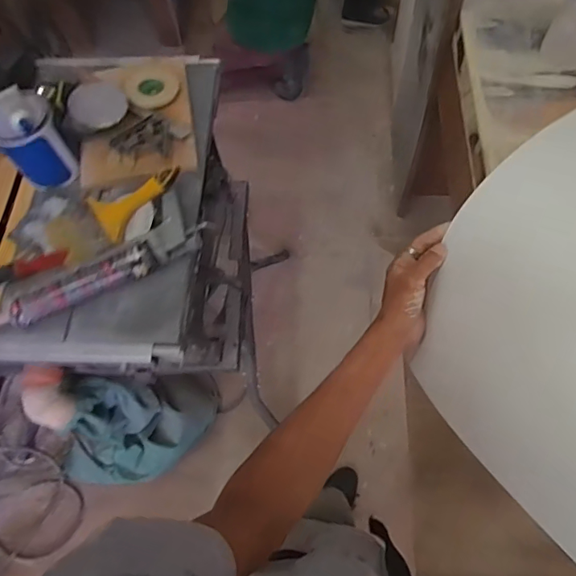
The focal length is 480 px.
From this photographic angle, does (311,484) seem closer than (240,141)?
Yes

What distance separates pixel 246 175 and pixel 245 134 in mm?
327

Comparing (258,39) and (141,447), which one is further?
(258,39)

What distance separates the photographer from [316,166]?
1.904 metres

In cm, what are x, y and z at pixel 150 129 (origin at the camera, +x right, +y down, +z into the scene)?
(-23.2, -26.9, 82.2)

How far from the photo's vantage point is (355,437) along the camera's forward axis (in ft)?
4.703

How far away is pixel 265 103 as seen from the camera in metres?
2.008

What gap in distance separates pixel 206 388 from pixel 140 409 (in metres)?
0.206

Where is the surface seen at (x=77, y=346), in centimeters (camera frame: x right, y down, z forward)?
(-31.4, 8.7, 72.6)

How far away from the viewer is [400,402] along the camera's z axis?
4.660 ft

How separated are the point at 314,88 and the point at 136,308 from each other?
1656mm

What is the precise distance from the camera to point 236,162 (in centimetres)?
180.3

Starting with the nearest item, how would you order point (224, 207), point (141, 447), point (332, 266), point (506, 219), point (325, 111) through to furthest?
1. point (506, 219)
2. point (224, 207)
3. point (141, 447)
4. point (332, 266)
5. point (325, 111)

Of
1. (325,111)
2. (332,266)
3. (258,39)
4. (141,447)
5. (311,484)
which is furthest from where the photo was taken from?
(325,111)

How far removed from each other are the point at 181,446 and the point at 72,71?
3.218 feet

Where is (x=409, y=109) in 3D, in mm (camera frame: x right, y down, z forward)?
(425, -621, 1675)

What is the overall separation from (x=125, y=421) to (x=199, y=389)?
0.204 metres

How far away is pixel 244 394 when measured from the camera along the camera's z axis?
4.966 ft

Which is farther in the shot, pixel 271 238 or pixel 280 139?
pixel 280 139

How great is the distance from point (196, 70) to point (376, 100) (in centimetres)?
132.9

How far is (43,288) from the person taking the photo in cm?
68.1

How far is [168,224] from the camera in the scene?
2.420 ft

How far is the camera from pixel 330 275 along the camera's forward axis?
1.649m
